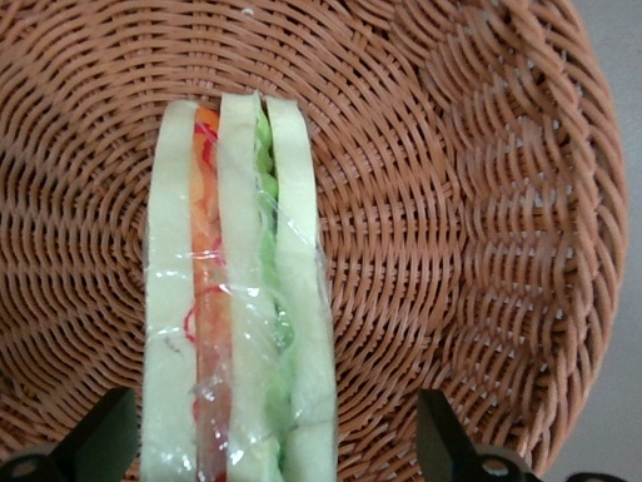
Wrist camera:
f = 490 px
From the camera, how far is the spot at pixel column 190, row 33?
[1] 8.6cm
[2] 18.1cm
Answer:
2
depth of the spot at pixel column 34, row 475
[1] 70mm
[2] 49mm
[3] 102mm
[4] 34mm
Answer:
3
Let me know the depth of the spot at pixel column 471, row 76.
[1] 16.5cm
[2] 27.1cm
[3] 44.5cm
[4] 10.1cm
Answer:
1
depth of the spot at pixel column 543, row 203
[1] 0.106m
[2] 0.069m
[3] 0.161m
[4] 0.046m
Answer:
3
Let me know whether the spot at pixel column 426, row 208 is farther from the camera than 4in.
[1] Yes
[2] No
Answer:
1
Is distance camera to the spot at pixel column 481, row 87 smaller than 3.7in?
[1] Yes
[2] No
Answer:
2
